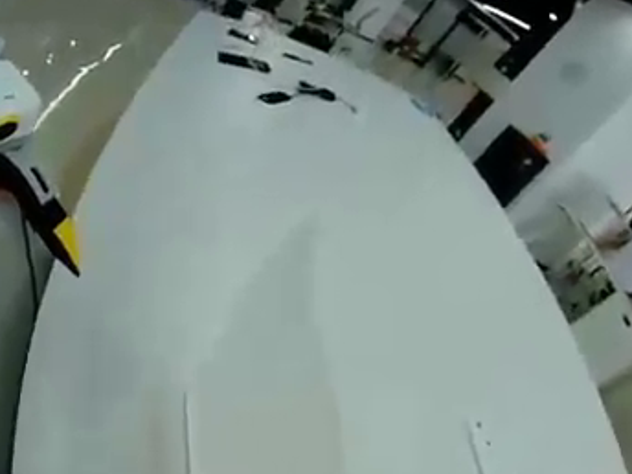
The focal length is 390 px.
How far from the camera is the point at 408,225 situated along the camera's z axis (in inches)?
32.56

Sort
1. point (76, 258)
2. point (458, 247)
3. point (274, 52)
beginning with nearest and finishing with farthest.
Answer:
point (76, 258) → point (458, 247) → point (274, 52)

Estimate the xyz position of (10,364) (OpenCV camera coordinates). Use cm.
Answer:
(-31.3, 10.4, 28.8)

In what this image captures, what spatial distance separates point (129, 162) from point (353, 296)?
414mm

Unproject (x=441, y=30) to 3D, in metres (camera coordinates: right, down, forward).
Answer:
(1.908, -3.492, 5.492)

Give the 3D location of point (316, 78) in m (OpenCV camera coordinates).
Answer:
(-0.005, -0.576, 1.318)

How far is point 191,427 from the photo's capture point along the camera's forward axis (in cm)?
33.2

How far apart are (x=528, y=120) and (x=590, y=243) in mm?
1309

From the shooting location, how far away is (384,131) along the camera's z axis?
121.0 centimetres

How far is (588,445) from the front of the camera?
602 mm

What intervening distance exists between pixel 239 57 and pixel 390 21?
5502 millimetres

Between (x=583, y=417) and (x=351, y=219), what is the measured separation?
0.692m

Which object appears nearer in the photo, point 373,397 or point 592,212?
point 373,397

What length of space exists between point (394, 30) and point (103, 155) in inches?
245.10

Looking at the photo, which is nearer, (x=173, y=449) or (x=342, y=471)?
(x=173, y=449)

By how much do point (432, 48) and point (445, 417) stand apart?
6.390 meters

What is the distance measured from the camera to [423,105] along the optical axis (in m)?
1.863

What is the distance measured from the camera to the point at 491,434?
0.500 metres

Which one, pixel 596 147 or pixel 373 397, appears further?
pixel 596 147

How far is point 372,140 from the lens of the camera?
109.0 centimetres

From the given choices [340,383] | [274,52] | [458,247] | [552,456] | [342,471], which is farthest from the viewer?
[274,52]

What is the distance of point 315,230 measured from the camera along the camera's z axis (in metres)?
0.651

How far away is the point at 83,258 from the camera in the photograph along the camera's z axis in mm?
409
